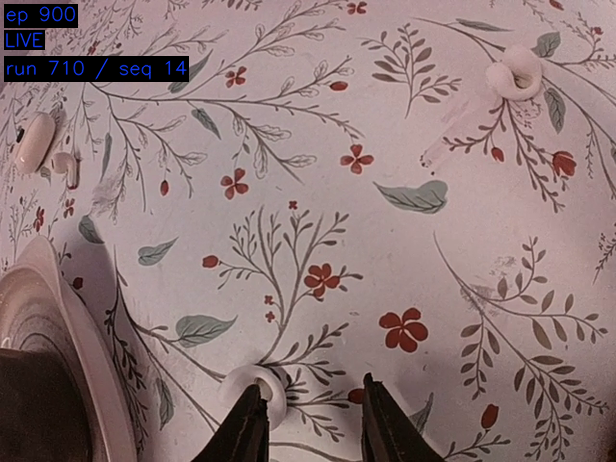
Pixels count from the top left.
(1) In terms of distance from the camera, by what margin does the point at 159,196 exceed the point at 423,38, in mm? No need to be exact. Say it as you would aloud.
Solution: Twenty-two millimetres
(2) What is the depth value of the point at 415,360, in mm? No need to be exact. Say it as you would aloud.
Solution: One hundred seven millimetres
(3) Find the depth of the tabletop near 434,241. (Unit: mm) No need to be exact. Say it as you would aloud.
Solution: One hundred fourteen millimetres
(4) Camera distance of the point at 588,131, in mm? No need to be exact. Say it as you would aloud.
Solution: One hundred two millimetres
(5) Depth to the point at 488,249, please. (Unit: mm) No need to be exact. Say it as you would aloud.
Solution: One hundred seven millimetres
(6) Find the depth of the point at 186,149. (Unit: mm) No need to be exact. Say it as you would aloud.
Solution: One hundred fifty-seven millimetres
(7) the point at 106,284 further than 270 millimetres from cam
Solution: No
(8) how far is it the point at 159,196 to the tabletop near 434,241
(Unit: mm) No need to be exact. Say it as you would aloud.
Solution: One hundred thirty millimetres
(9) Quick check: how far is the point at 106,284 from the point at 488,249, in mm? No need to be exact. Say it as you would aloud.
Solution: One hundred eighty-four millimetres
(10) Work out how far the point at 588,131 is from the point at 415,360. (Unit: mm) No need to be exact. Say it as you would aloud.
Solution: One hundred twenty-two millimetres
